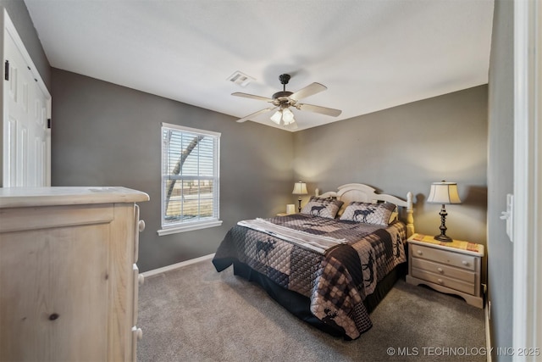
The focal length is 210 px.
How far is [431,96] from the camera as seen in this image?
2.78 m

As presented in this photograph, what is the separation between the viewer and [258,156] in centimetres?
404

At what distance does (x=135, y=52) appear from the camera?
1909mm

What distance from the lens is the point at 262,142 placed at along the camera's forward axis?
4.10 m

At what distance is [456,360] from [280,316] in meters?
1.33

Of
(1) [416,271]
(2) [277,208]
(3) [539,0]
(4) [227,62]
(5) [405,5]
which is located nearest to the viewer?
(3) [539,0]

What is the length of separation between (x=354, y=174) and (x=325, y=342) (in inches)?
104

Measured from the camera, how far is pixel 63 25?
1.60 m

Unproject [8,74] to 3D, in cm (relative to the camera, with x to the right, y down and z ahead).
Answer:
(-141, -57, 110)

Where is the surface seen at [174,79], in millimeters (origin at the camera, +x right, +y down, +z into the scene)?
(-1127, -1181, 2393)

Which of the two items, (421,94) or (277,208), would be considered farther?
(277,208)

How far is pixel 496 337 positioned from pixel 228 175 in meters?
3.32

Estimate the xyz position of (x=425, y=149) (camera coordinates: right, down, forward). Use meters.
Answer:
(2.15, -0.44, 2.86)

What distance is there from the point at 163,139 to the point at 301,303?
2697mm

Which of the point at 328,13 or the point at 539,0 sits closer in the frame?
the point at 539,0

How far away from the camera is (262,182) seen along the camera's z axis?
13.5 ft

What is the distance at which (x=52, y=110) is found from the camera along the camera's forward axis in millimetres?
2166

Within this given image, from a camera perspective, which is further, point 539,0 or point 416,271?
point 416,271

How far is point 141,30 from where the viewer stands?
164 cm

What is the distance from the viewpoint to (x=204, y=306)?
2.08 meters

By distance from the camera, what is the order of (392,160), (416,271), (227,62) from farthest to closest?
(392,160)
(416,271)
(227,62)

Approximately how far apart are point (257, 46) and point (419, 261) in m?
2.93

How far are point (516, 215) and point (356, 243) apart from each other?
168 centimetres
